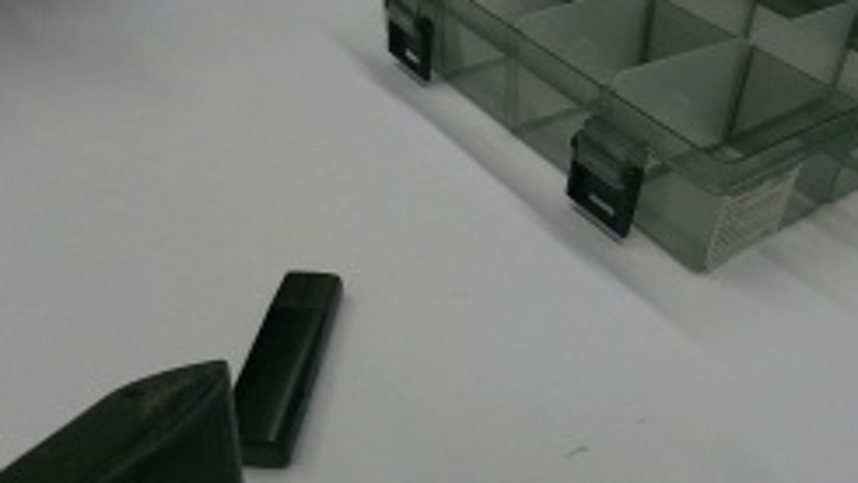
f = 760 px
Input: How wide must the gripper open to fit around the slim black USB-stick-like bar located at (274, 383)?
Output: approx. 16 millimetres
Input: What depth would a depth sensor at the camera report for the slim black USB-stick-like bar located at (274, 383)?
Output: approx. 183 millimetres
